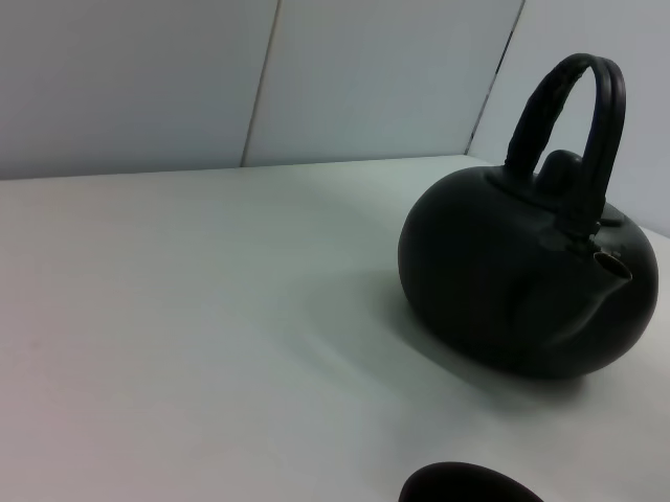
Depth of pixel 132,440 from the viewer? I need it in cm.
21.3
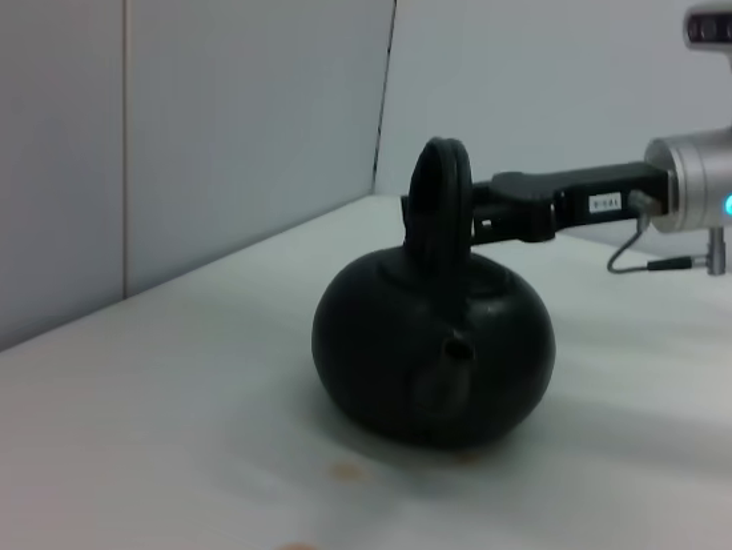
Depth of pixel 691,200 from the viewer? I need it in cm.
44.8
